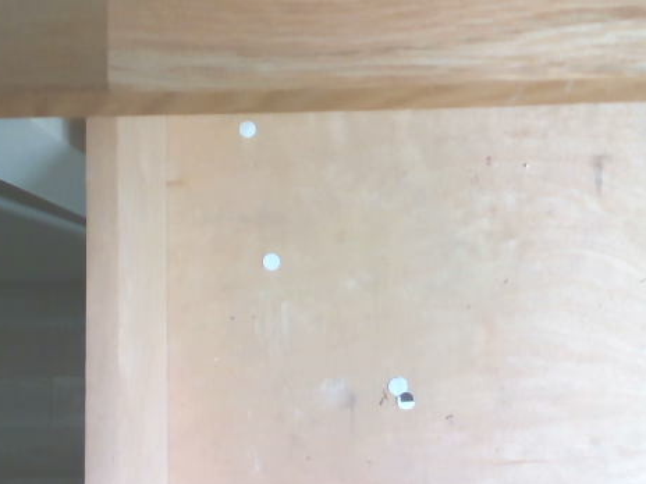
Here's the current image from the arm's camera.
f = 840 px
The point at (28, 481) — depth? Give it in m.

1.225 meters.

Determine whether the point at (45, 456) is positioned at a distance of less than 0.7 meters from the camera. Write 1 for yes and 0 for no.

0

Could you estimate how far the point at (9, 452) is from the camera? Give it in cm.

122.7 centimeters.

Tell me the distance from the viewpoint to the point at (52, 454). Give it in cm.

122.8 centimeters.

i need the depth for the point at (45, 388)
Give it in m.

1.234 meters.

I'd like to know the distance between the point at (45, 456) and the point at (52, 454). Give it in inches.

0.4 inches.

